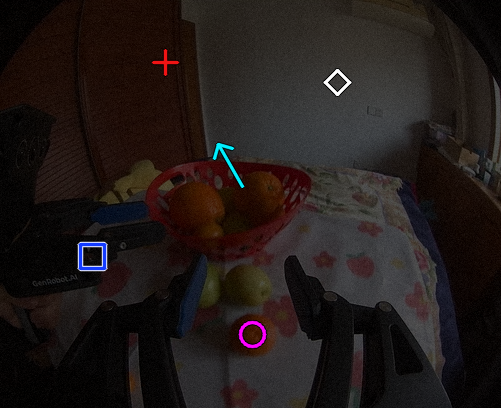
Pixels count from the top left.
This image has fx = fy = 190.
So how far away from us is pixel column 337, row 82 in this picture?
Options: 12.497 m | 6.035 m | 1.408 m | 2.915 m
1.408 m
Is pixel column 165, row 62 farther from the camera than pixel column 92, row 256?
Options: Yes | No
Yes
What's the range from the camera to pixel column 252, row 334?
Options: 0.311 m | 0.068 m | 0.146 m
0.146 m
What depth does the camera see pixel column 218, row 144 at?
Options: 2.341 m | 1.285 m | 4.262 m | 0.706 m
2.341 m
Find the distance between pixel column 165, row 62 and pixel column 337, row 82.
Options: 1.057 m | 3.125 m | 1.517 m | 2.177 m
1.517 m
